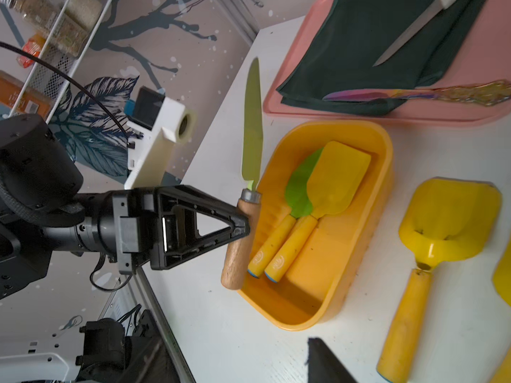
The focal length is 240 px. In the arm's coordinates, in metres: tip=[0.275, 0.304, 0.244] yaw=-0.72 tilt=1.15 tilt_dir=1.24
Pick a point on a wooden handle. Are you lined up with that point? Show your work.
Wooden handle: at (398, 353)
Going straight down, the gripper lands at: (377, 362)
Offset right in the picture ≈ 0.020 m
Offset up in the picture ≈ 0.007 m
Picture right, in the arm's axes = (cos(yaw), sin(yaw)) = (cos(-0.72), sin(-0.72)) = (0.752, -0.659)
Picture up, in the arm's axes = (-sin(yaw), cos(yaw)) = (0.659, 0.752)
Move = offset right × picture right + offset up × picture up = 0.020 × (0.752, -0.659) + 0.007 × (0.659, 0.752) = (0.020, -0.008) m
Goal = tip + move = (0.275, 0.304) + (0.020, -0.008) = (0.295, 0.296) m
Distance to move = √(0.020² + (-0.008)²) = 0.022 m
Lined up (within 0.02 m)? 0.022 ≥ 0.02, so no
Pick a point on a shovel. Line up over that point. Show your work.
Shovel: at (445, 227)
Going straight down, the gripper lands at: (377, 362)
Offset right in the picture ≈ 0.090 m
Offset up in the picture ≈ 0.105 m
Picture right, in the arm's axes = (cos(yaw), sin(yaw)) = (cos(-0.72), sin(-0.72)) = (0.752, -0.659)
Picture up, in the arm's axes = (-sin(yaw), cos(yaw)) = (0.659, 0.752)
Move = offset right × picture right + offset up × picture up = 0.090 × (0.752, -0.659) + 0.105 × (0.659, 0.752) = (0.137, 0.020) m
Goal = tip + move = (0.275, 0.304) + (0.137, 0.020) = (0.412, 0.324) m
Distance to move = √(0.137² + 0.020²) = 0.138 m
Lined up before moving (within 0.02 m)? 0.138 ≥ 0.02, so no
